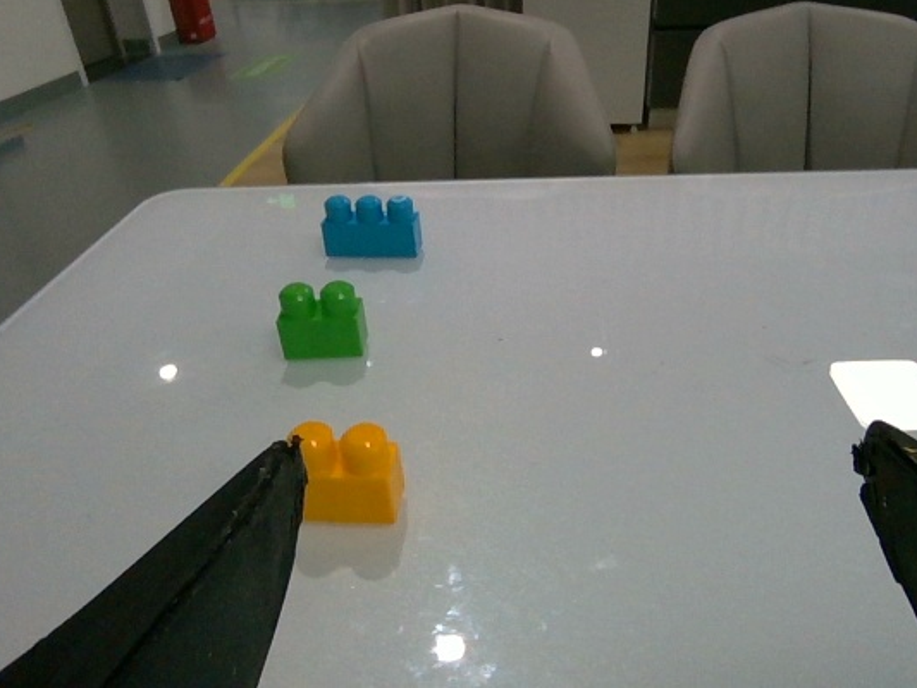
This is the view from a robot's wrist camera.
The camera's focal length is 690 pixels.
How far must you still advance to be level with the small yellow-orange two-stud plastic brick? Answer in cm. -> 20.8 centimetres
In the end effector frame, what up/down move lines me up with the small yellow-orange two-stud plastic brick? Answer in cm. -> 22.5 centimetres down
Test item: indicate whether the small yellow-orange two-stud plastic brick is located left or right of the gripper. -> left
